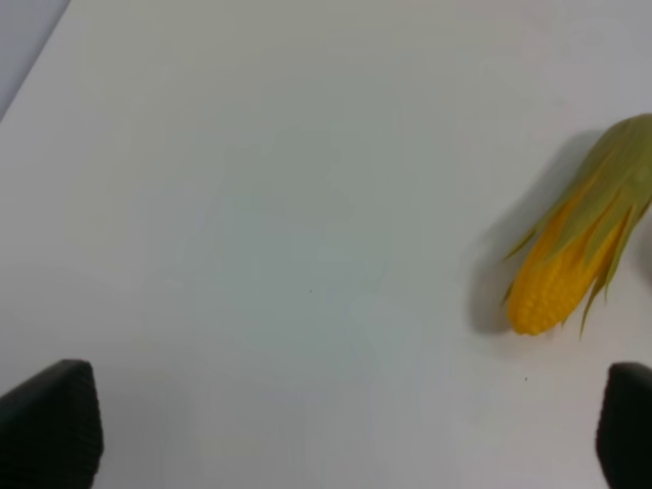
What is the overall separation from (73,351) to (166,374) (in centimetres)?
5.7

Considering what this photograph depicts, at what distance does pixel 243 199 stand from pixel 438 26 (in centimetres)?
21.6

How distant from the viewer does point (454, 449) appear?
0.346 m

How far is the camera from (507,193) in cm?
43.2

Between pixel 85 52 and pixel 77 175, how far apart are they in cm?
11.8

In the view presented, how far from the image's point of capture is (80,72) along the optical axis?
1.577 feet

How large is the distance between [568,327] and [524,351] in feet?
0.114

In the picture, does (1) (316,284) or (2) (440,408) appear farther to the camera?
(1) (316,284)

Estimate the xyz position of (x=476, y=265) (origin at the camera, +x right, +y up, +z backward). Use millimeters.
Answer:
(99, -16, -404)

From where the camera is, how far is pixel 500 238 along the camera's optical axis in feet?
1.359

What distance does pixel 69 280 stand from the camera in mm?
391

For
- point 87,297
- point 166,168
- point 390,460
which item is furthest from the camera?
point 166,168

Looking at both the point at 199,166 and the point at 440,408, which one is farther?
the point at 199,166

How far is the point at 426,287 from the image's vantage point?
39.5 cm

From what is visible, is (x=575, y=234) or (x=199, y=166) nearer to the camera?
(x=575, y=234)

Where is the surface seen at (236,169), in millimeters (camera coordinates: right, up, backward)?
(-62, 51, -438)

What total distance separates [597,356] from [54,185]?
370 mm

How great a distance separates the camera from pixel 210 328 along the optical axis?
37.7 centimetres

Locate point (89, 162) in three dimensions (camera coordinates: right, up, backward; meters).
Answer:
(-0.166, 0.055, -0.440)

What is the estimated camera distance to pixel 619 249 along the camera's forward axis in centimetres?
36.3

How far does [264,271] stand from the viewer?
39.8 cm

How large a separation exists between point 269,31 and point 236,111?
8.2 cm

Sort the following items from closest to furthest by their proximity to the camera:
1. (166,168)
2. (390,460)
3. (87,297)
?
1. (390,460)
2. (87,297)
3. (166,168)
